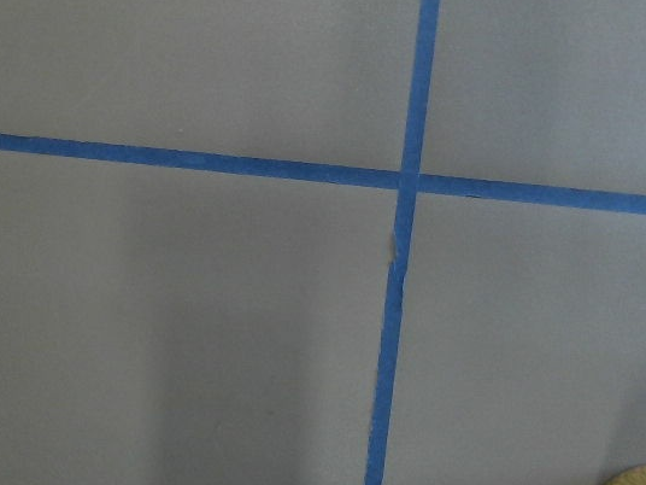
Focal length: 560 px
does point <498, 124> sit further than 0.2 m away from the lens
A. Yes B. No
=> A
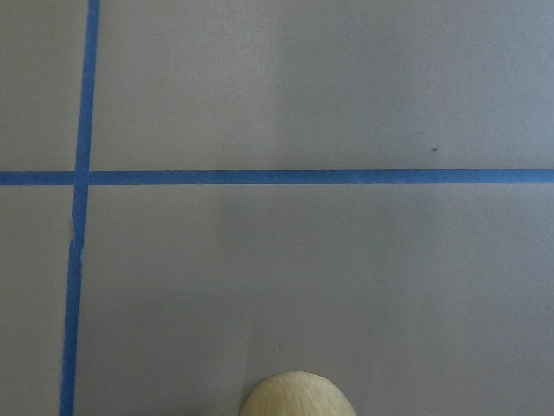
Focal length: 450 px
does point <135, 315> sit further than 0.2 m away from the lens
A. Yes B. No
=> A
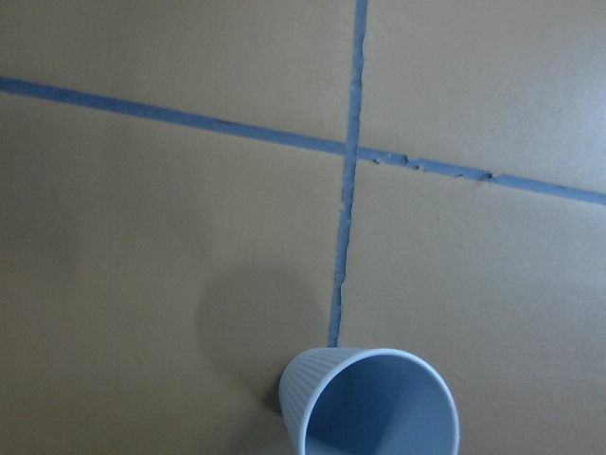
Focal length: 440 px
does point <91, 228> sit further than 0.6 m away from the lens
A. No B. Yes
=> A
